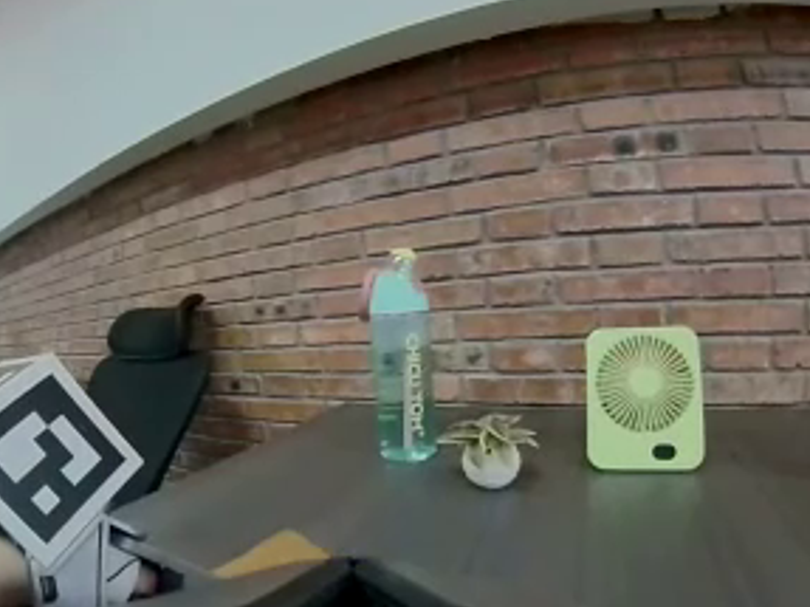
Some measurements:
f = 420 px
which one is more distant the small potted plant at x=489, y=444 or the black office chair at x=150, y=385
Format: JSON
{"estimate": "black office chair"}
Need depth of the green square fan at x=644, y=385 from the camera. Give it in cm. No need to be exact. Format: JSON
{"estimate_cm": 44}
